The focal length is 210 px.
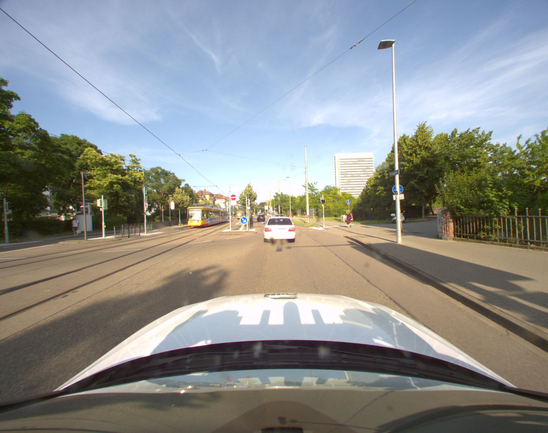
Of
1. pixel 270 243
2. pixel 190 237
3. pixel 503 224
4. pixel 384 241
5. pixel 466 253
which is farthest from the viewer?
pixel 190 237

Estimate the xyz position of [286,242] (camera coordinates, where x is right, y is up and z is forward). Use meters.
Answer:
(0.49, -1.45, 11.12)

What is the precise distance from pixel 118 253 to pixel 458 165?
39613mm

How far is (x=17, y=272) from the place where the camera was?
19.8 feet

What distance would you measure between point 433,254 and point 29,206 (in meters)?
35.1

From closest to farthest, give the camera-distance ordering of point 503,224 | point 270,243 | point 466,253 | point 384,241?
point 466,253 < point 503,224 < point 384,241 < point 270,243

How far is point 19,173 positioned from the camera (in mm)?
14483

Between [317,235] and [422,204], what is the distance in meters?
21.6

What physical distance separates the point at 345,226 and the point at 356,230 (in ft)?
16.8

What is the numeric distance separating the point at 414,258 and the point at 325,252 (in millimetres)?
3071

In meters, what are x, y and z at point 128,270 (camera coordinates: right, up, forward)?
(-4.26, -1.56, 5.86)

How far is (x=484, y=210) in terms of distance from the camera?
7553 millimetres

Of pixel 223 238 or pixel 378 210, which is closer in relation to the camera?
pixel 223 238

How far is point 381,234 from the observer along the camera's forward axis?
39.5 ft

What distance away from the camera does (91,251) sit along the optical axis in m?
9.91

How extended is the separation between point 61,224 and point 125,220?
8.72 metres

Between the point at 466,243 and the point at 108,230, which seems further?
the point at 108,230

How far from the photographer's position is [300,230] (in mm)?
18882

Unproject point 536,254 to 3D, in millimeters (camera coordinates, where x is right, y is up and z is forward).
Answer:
(6895, -1027, 5471)

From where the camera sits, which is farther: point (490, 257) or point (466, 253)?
point (466, 253)

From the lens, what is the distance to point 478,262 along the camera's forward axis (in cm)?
518

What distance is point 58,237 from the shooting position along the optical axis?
19.6 meters

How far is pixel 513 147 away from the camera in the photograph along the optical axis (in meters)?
29.2
